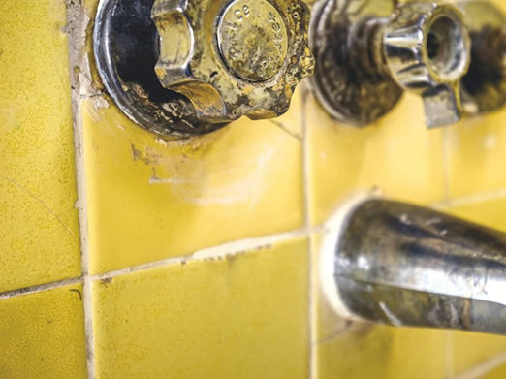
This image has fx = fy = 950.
Looking at the picture, what's the actual width of the diverter knob at (386,53)? Reply in plain English. Approximately 2.2 inches.
Which lies at a shorter distance from the camera: the faucet handle cap at (233,40) or the diverter knob at (386,53)? Reply in plain English. I'd say the faucet handle cap.
How far is the faucet handle cap at (233,40) from the yellow ceramic tile at (184,187)? Reply in plain English. 2.9 inches
Distance of the wall-mounted faucet at (472,283) relative to the diverter knob at (386,53)? Reply in plain English. Straight line: 4.0 inches.
